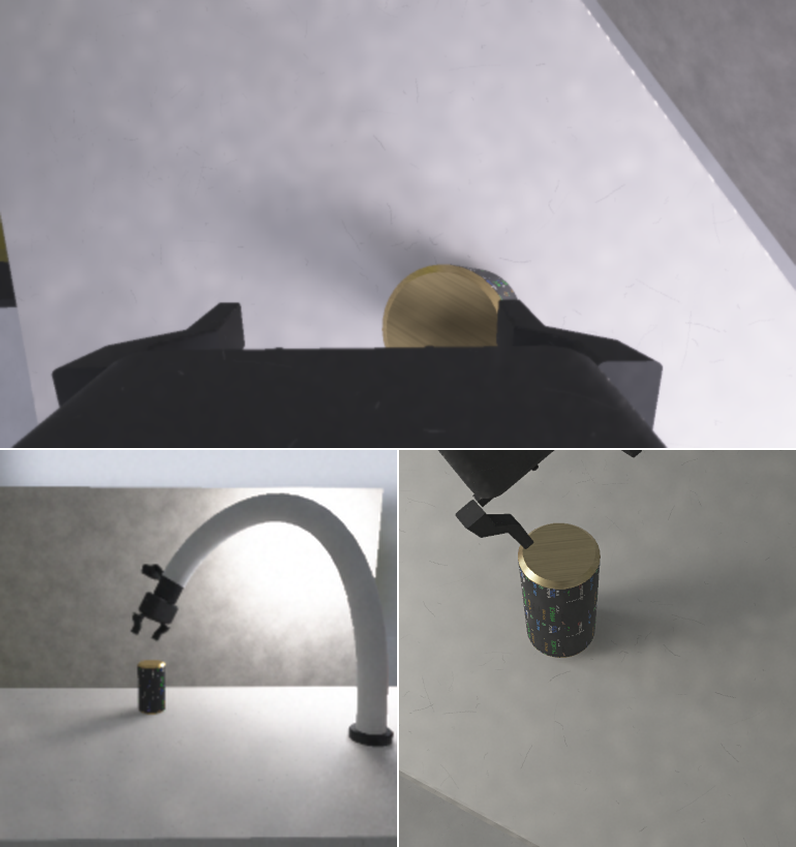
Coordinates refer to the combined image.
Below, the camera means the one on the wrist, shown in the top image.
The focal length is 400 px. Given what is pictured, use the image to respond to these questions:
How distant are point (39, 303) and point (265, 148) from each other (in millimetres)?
353

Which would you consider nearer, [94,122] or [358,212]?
[358,212]

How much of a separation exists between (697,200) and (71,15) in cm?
73.6

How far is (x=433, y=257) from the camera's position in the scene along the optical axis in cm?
32.9

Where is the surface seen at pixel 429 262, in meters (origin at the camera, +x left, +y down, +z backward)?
(-0.026, 0.031, -0.329)

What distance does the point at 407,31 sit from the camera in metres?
0.36

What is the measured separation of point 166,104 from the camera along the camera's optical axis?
0.45 m

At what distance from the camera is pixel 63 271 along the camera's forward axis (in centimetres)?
47.4

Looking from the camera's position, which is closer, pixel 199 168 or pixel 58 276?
pixel 199 168

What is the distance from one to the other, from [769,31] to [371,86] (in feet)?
2.05

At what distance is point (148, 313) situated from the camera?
422 mm

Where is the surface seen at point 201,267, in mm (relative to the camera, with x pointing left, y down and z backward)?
(199, 45, -406)

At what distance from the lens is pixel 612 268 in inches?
11.22

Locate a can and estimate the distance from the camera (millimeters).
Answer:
(445, 307), 199 millimeters

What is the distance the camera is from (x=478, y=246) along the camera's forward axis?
31.8 centimetres

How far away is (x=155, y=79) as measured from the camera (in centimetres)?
46.4

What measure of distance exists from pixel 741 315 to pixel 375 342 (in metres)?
0.26

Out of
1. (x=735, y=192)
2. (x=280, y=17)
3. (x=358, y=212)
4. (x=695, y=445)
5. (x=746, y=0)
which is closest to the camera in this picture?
(x=695, y=445)
